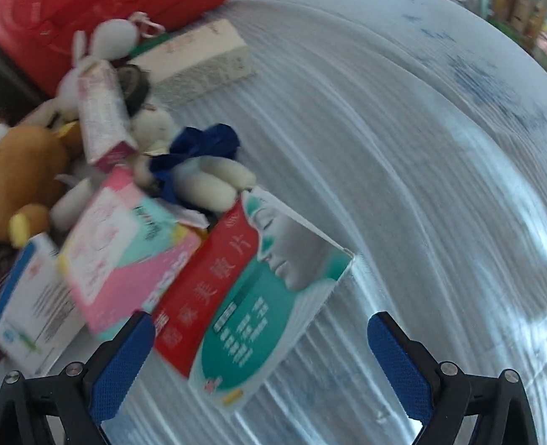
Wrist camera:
How distant is the surface at <324, 97> from the surface at <463, 366>? The distance from the surface at <463, 366> to the surface at <324, 97> is 21.0 centimetres.
Find a pink packet and give the pixel. <120, 254>
What's the additional depth of the surface at <412, 272> compared with the surface at <427, 403>? The surface at <412, 272> sits deeper in the scene than the surface at <427, 403>, by 7.8 centimetres.
Locate the red-and-teal cardboard box and estimate the distance from the camera (centimeters). <249, 287>, 12.4 centimetres
